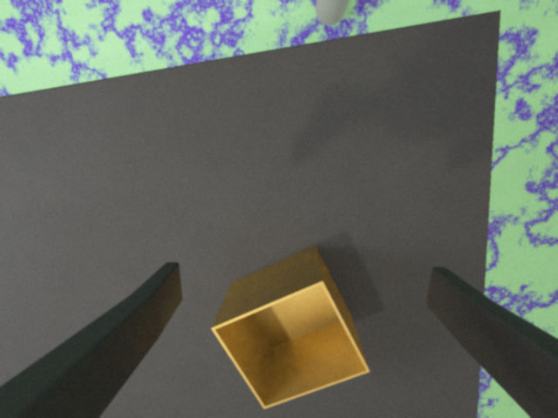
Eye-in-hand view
Camera-wise, the bin at x=289, y=330 or the surface at x=283, y=150, which is closer? The surface at x=283, y=150.
Check whether the surface at x=243, y=398 lies at a greater depth than the surface at x=391, y=266. (Y/N) Y.
Give the 3D distance separating the surface at x=370, y=284 and the bin at x=289, y=330. About 9.6 cm.
what's the real distance the surface at x=391, y=266 to the surface at x=330, y=10 About 76.8 cm.
Checking: how far is the surface at x=43, y=75 from my camera right now? About 89.7 cm.
please estimate depth for the surface at x=330, y=10 About 72.7 cm.
